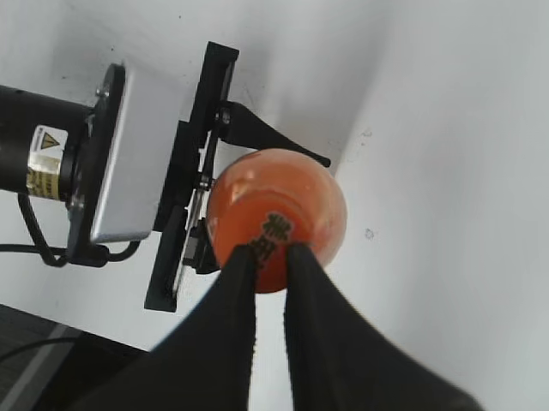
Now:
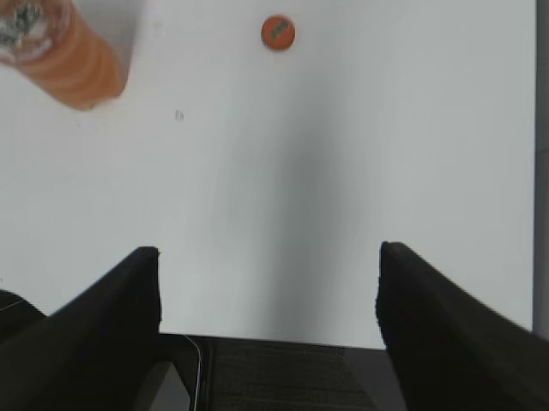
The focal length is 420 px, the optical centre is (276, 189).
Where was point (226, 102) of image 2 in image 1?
[420, 231]
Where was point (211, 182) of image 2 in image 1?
[388, 308]
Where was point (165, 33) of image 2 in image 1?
[372, 149]
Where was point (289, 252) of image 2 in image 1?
hidden
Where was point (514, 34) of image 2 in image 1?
out of view
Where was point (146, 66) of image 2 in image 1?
[345, 180]
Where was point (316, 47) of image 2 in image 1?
[536, 188]
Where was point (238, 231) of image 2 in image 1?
hidden
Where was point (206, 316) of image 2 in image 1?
out of view
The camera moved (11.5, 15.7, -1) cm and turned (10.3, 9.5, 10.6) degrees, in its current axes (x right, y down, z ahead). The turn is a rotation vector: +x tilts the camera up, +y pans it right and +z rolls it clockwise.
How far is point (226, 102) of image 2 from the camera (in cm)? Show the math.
Match in image 1: (420, 231)
Lens distortion: small
Corrected for the turn = (420, 231) rotated by (-10.3, -9.5, -10.6) degrees = (361, 285)
Parallax in y = 285 - 102 = 183 px
Pixels from centre = 285 - 189 = 96 px
Depth = (focal length * move down - pixels from centre * move ahead) / parallax = (420 * 15.7 - 96 * (-1)) / 183 = (6594 - (-96)) / 183 = 6690 / 183 = 36.6 cm
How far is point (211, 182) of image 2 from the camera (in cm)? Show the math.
Match in image 1: (388, 308)
Lens distortion: small
Corrected for the turn = (388, 308) rotated by (-10.3, -9.5, -10.6) degrees = (348, 371)
Parallax in y = 371 - 182 = 189 px
Pixels from centre = 371 - 189 = 182 px
Depth = (focal length * move down - pixels from centre * move ahead) / parallax = (420 * 15.7 - 182 * (-1)) / 189 = (6594 - (-182)) / 189 = 6776 / 189 = 35.9 cm
